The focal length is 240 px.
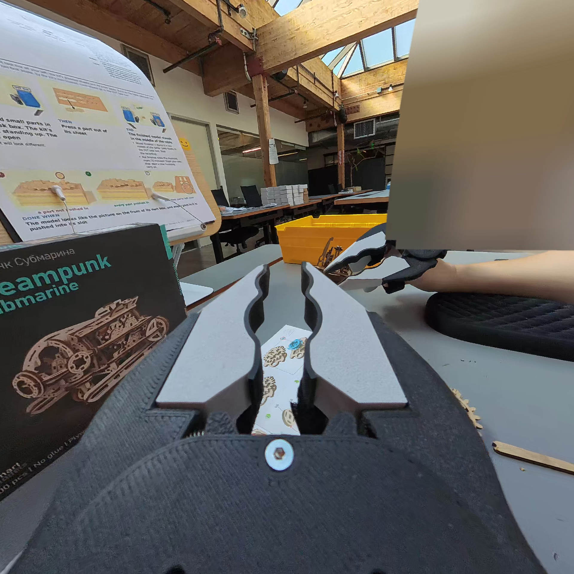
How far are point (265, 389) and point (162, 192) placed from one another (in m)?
0.375

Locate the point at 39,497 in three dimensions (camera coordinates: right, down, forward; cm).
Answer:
(-18.1, 15.3, 17.6)

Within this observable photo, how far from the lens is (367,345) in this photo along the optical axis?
0.262ft

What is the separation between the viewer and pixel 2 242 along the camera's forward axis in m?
0.263

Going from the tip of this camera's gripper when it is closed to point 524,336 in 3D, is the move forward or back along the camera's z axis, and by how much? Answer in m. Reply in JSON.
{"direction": "forward", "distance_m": 0.113}

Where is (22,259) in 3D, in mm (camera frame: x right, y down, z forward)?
(-185, -20, 168)

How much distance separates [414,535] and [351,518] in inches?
0.41

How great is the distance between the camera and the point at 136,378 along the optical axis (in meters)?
0.070

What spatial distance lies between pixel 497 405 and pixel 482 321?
0.393 ft

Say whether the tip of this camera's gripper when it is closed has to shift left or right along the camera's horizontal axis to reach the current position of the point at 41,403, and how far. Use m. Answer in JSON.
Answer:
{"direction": "left", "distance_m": 0.190}

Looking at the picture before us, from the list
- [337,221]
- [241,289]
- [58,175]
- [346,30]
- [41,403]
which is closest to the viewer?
[241,289]

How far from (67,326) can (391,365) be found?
0.791 feet

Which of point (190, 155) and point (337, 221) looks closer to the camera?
point (190, 155)

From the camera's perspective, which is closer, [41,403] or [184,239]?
[41,403]

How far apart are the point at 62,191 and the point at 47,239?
186 millimetres

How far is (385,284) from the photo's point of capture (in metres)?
0.342

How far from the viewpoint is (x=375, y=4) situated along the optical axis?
3185 millimetres

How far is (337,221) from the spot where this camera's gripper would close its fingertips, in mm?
646

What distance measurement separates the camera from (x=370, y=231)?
1.158ft

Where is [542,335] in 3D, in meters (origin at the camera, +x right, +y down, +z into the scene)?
(0.277, 0.053, 0.262)

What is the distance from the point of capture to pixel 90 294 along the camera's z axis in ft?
0.673

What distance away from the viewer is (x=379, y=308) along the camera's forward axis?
391 millimetres

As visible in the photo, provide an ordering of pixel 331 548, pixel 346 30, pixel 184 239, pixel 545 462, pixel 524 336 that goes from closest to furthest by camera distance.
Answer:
1. pixel 331 548
2. pixel 545 462
3. pixel 524 336
4. pixel 184 239
5. pixel 346 30

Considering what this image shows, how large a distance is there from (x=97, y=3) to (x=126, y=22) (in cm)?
38.3

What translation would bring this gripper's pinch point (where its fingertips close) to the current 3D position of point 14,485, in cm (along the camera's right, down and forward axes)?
(-20.4, 16.4, 2.8)

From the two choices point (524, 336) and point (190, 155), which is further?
point (190, 155)

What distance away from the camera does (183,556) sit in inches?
1.51
